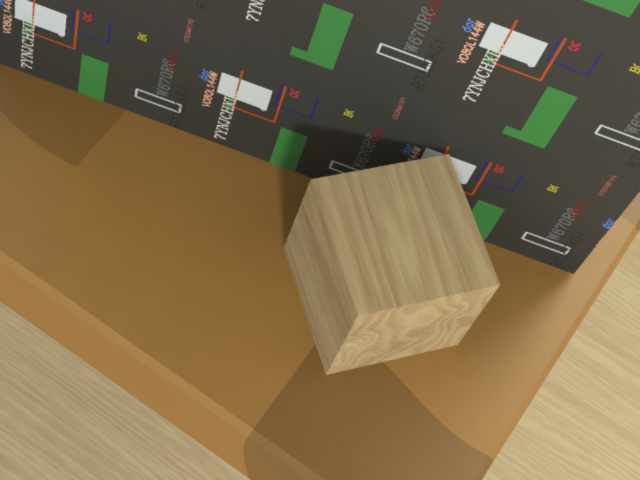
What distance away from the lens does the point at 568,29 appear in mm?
357

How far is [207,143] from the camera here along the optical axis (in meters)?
0.445

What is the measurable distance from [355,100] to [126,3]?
0.217 ft

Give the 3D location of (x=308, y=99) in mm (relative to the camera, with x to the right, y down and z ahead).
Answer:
(-3, -38, 412)

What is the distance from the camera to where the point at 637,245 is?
1.270 m

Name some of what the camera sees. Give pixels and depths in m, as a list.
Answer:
- block [388, 262]: 0.392 m

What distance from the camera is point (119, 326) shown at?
41.3 centimetres

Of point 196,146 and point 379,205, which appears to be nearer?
point 379,205

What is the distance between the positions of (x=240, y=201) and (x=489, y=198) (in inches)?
2.84

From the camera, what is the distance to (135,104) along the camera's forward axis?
440 millimetres

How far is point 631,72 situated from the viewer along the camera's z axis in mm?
364

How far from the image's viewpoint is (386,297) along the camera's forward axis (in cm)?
38.7

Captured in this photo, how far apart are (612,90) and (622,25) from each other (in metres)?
0.025

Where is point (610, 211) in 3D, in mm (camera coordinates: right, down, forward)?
(80, -8, 416)

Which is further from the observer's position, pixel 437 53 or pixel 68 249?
pixel 68 249

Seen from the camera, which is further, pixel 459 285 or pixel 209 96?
pixel 209 96

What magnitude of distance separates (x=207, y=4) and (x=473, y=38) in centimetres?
7.1

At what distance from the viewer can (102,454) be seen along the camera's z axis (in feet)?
3.590
